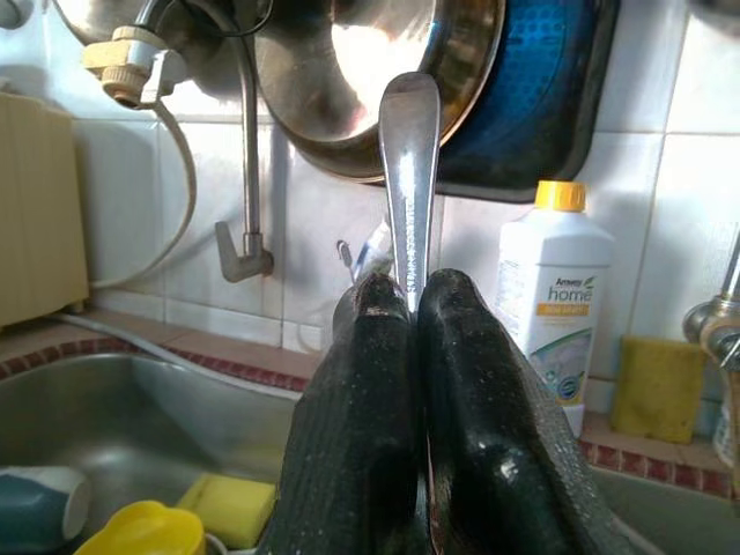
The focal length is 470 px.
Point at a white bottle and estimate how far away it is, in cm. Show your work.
Pixel: (556, 300)
Edges: (496, 294), (598, 313)
Apparent span = sqrt((598 - 496)^2 + (313 - 294)^2) = 104 px
Real span: about 8.5 cm
Distance from the camera = focal length * real span / apparent span = 470 * 8.5 / 104 = 38.4 cm
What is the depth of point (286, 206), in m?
0.56
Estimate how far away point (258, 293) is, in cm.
59.4
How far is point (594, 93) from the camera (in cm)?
40.1
